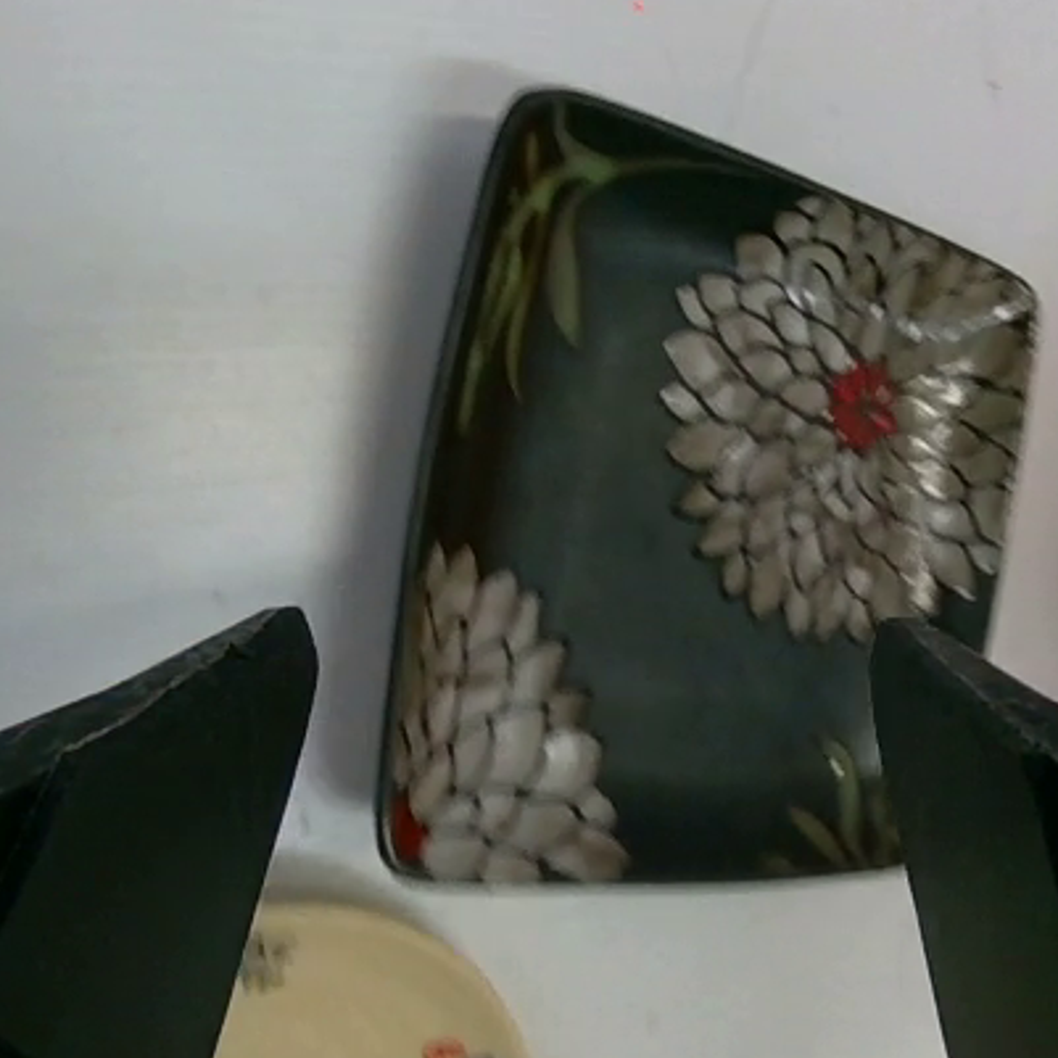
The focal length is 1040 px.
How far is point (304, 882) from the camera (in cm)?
25.0
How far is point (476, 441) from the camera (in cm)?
24.2
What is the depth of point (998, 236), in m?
0.35
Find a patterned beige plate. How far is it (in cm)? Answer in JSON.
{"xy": [365, 1032], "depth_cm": 25.5}
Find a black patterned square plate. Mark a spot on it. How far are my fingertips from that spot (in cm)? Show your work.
Where the fingertips would meet: pixel (586, 638), depth ≈ 14.9 cm
Black patterned square plate: pixel (729, 420), depth ≈ 29.0 cm
Ahead = object depth - fingertip depth = 29.0 - 14.9 = 14.1 cm
Right of the fingertips ≈ 3.5 cm
Down from the fingertips ≈ -4.5 cm
Straight-line distance = √(ahead² + right² + down²) = √(14.1² + 3.5² + (-4.5)²) = 15.2 cm
